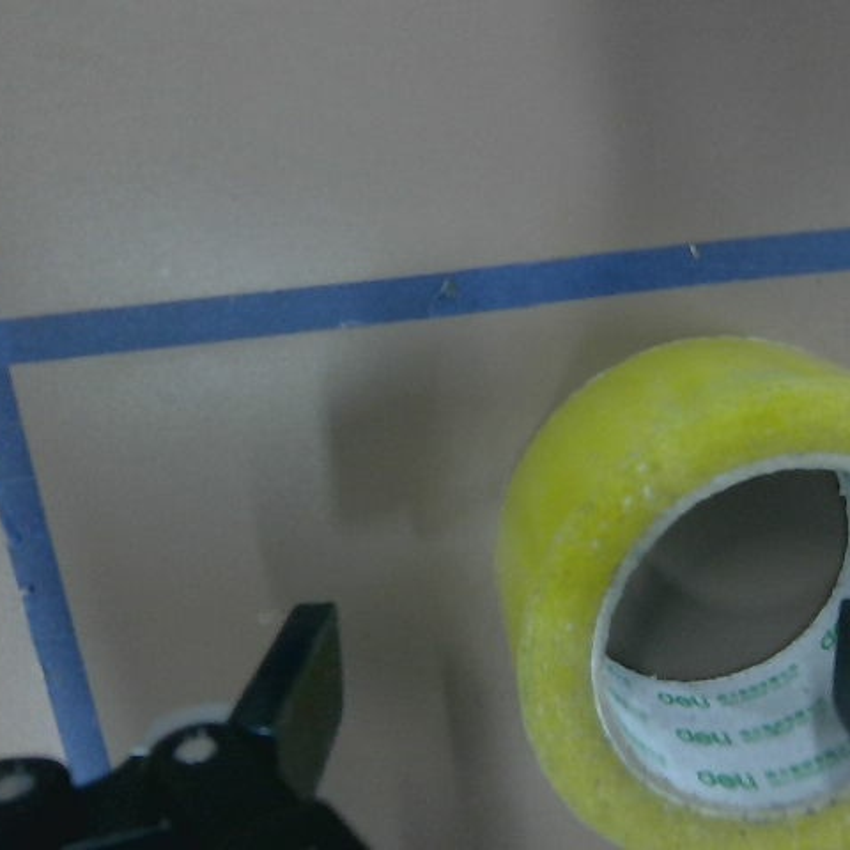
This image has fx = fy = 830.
- I'm trying to aim at the roll near x=737, y=757 — tell me the sideways and up/down shift. (Unit: inches) Use a full sentence.
- For a straight-on approach to the roll near x=737, y=757, shift the end effector 1.4 inches to the right and 1.7 inches down.
- how far in front of the tool tip is the roll near x=737, y=757, along the approach
(Unit: inches) Use a full sentence.
- The forward offset of the roll near x=737, y=757 from the gripper's fingertips along the gripper's pointing direction is 0.9 inches.
